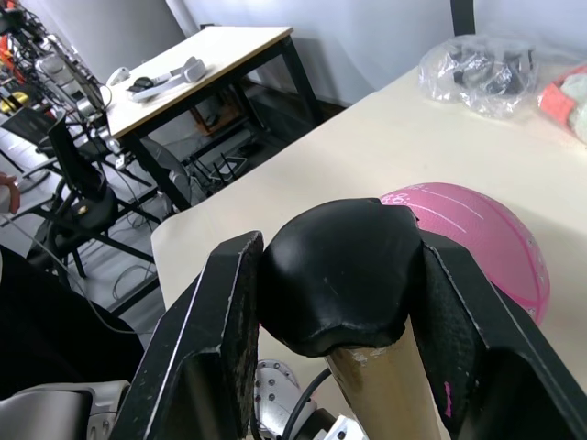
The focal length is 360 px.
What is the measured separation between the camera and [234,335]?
6.4cm

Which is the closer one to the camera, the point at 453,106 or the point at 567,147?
the point at 567,147

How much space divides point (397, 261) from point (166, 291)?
59.7 centimetres

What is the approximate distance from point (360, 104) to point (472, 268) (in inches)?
31.34

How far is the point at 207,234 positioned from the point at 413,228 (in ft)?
2.04

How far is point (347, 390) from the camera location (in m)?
0.10

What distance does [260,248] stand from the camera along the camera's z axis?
9.5cm

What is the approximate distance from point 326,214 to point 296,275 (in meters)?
0.02

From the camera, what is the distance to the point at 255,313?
0.277ft

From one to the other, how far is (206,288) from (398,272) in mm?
40

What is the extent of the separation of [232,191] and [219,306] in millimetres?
710

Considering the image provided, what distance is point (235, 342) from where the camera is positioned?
64 millimetres

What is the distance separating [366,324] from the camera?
70mm

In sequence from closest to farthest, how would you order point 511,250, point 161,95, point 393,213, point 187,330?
point 187,330 < point 393,213 < point 511,250 < point 161,95

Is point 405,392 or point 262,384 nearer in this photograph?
point 405,392

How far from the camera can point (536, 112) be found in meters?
0.54

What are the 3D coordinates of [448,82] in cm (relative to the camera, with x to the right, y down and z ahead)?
(28.8, -25.3, 65.1)

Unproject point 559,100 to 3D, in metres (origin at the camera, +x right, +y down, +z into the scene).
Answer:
(0.373, -0.167, 0.491)

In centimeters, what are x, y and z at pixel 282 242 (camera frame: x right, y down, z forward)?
(-0.2, 0.6, 8.9)

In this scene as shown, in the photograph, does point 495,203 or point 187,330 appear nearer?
point 187,330

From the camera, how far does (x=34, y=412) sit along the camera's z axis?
0.26 m

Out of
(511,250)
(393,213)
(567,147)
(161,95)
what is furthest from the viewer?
(161,95)

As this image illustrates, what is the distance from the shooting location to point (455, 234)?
0.26 m
